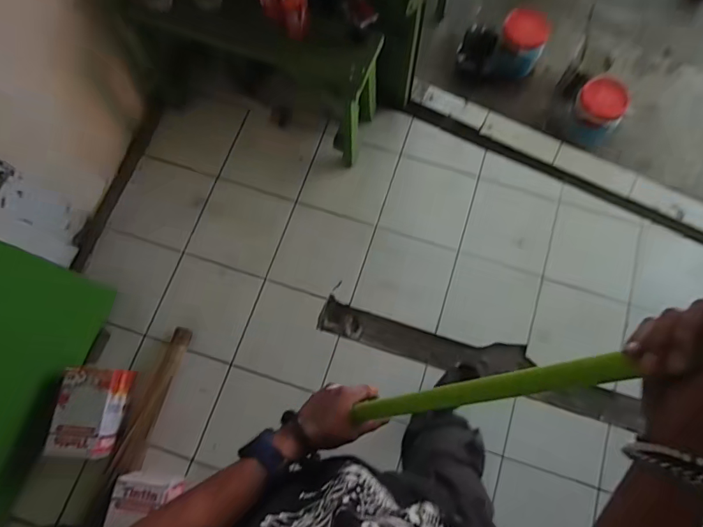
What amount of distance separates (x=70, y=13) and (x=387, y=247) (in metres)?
1.225

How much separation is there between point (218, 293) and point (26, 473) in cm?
76.8

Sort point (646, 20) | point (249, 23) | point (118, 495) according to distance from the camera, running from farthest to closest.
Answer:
point (646, 20) → point (249, 23) → point (118, 495)

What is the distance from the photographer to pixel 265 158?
161.1 centimetres

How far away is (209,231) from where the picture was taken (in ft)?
5.078

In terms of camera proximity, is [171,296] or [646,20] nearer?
[171,296]

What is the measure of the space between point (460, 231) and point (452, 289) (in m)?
0.200

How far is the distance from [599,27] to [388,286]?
1.535 meters

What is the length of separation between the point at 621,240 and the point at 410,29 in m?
1.028

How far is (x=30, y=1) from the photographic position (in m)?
1.289

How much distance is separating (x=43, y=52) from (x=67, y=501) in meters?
1.320

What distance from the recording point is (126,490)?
1.176 metres

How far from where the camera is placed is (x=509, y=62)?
1742mm

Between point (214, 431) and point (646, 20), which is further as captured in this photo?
point (646, 20)

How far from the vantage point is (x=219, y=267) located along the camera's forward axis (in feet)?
4.881

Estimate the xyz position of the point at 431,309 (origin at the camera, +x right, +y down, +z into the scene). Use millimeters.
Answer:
(267, 152, 1450)

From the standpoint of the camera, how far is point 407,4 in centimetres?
120.6

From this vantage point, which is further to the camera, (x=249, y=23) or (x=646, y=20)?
(x=646, y=20)

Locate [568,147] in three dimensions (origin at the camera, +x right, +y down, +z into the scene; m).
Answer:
(0.816, -0.434, 1.632)

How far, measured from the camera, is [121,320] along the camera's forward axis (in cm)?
145.2

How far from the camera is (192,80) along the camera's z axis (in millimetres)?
1569

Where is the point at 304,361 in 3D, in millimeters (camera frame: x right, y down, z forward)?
(-147, 310, 1385)

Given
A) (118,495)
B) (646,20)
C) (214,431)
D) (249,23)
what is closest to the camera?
(118,495)
